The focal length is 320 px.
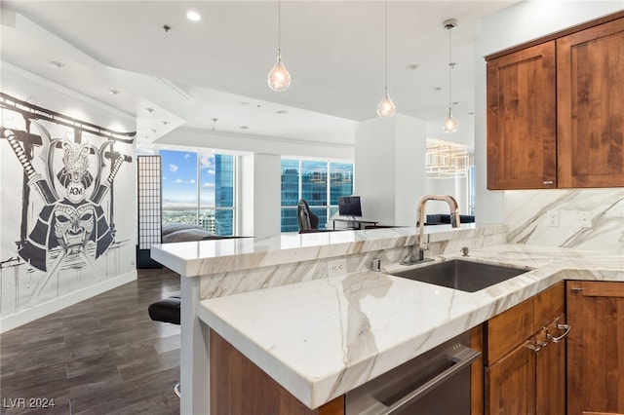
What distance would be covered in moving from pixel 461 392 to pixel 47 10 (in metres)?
3.70

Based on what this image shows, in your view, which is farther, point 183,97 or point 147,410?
point 183,97

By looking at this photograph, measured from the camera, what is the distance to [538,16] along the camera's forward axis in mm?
2166

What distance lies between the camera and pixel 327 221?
1079 centimetres

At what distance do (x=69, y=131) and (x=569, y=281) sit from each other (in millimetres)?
5103

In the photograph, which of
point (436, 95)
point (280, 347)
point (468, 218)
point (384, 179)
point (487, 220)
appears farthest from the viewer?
point (468, 218)

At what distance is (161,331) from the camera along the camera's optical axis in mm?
3102

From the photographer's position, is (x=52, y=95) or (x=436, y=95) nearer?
(x=52, y=95)

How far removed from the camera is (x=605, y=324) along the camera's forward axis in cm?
155

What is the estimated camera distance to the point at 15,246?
327 centimetres

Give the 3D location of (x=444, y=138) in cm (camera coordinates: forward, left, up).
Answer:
(816, -342, 178)

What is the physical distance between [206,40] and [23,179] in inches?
96.7

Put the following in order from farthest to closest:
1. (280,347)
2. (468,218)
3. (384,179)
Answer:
(468,218), (384,179), (280,347)

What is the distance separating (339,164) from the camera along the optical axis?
11180mm

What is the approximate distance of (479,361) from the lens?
43.3 inches

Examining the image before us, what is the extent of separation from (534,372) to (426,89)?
3921mm

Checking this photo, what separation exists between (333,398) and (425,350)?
1.03ft

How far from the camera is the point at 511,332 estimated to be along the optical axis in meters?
1.22

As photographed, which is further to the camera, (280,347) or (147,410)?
(147,410)

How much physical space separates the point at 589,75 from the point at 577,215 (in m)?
0.93

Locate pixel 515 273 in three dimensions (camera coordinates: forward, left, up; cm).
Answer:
(170, -110, -36)

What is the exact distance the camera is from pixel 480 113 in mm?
2652

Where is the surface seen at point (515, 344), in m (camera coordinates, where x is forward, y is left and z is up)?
(1.25, -0.80, -0.54)
